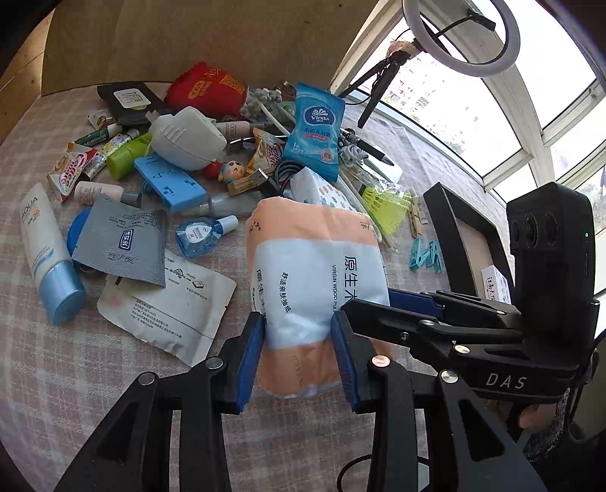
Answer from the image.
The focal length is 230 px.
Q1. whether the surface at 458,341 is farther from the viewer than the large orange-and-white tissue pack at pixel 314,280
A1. nope

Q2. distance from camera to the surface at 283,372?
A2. roughly 101mm

